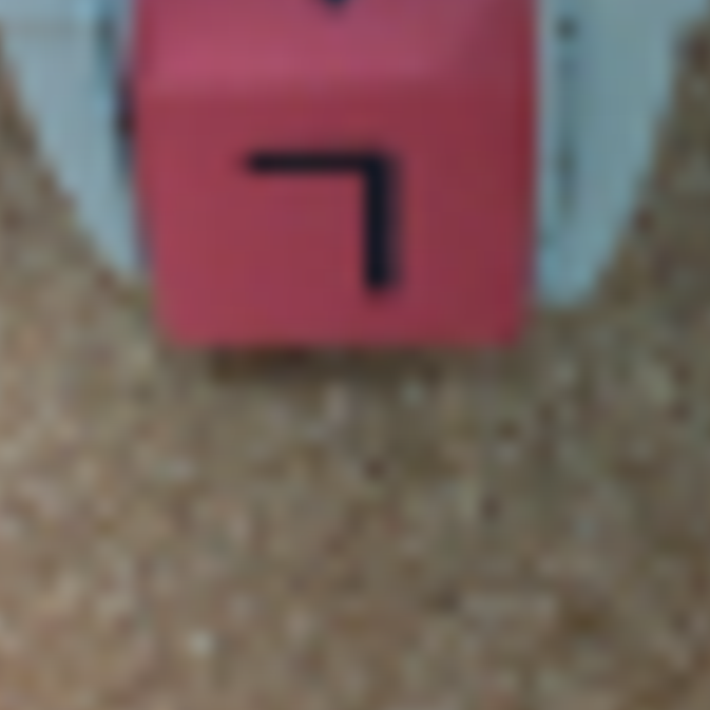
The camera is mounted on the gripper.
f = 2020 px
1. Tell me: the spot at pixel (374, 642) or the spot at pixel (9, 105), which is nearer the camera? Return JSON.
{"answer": "spot at pixel (374, 642)"}
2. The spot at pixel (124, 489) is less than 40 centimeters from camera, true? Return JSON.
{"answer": true}
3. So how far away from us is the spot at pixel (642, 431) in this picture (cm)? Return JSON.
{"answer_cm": 20}
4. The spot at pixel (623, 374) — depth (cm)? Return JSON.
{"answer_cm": 20}
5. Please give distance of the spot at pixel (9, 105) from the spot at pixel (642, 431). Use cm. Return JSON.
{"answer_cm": 8}
